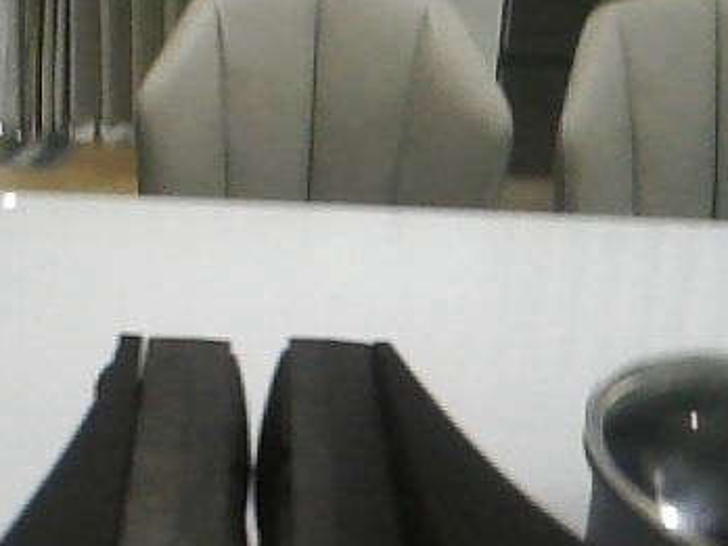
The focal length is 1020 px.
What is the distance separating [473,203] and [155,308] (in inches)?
27.38

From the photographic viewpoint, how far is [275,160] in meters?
1.372

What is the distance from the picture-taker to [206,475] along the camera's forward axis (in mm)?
88

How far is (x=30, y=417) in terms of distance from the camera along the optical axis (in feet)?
1.782

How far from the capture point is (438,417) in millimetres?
94

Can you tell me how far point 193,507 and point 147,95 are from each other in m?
1.216

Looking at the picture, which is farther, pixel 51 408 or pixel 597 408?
pixel 51 408

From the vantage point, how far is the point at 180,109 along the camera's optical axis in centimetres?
126.7

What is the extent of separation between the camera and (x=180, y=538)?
0.081m

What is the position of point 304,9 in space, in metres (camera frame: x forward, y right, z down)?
(1.376, -0.080, -0.360)

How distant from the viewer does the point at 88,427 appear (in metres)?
0.090

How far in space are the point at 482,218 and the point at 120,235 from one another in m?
0.325

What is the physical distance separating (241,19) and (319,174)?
23.5 centimetres

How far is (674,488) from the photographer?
1.227 ft

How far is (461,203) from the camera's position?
132.7 centimetres

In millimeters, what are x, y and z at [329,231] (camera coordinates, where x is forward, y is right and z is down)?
(868, -29, -35)

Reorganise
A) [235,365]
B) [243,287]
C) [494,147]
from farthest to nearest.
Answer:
[494,147] > [243,287] > [235,365]

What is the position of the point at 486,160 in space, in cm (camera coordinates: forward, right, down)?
(129.8, 15.3, -14.2)

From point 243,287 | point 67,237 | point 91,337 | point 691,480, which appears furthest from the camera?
point 67,237

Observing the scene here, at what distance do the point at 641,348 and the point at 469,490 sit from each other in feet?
2.085

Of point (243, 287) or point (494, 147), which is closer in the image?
point (243, 287)

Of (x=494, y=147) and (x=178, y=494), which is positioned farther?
(x=494, y=147)

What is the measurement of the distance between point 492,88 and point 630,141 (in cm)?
19.3
